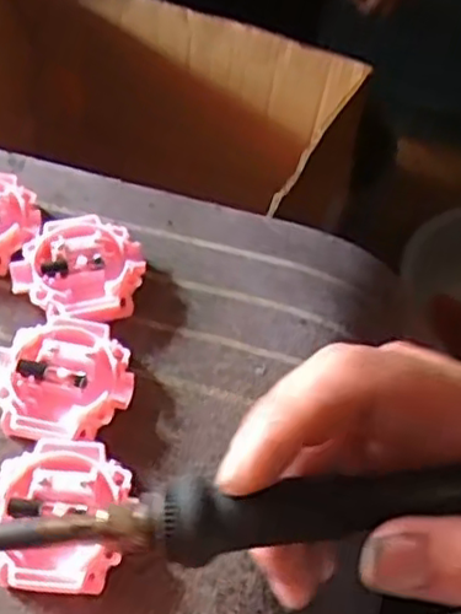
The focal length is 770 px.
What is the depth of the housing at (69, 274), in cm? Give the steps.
Endpoints: (9, 267), (146, 267)
Actual size ~ 5.9 cm
Apparent size = 146 - 9 = 137 px
Distance = focal length * actual size / apparent size = 770 * 5.9 / 137 = 33.2 cm
